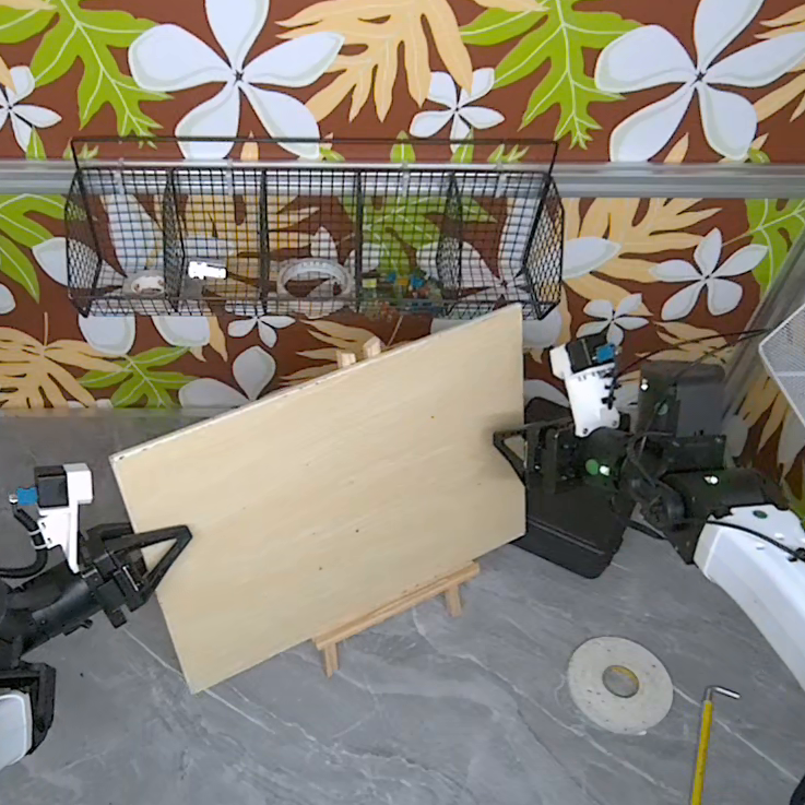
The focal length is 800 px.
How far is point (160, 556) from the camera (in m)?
0.748
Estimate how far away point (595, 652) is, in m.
0.979
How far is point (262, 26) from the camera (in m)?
0.832
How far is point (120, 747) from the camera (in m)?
0.899
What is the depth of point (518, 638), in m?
0.996
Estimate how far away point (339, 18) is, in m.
0.829
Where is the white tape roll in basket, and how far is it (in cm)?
(310, 276), 100.0 cm
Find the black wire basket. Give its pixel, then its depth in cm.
(269, 224), 98.6 cm
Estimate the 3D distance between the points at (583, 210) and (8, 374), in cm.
84.5
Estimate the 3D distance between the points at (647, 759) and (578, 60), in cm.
77.2
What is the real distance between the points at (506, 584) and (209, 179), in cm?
62.2
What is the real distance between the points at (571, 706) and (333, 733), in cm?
28.1
